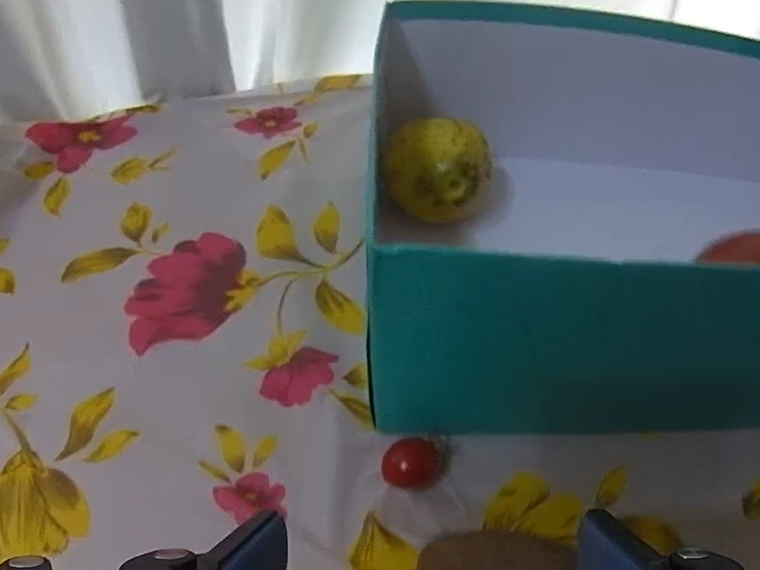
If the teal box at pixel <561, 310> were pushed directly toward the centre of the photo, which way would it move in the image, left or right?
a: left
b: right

a

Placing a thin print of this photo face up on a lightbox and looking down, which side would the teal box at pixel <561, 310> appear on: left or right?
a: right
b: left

a

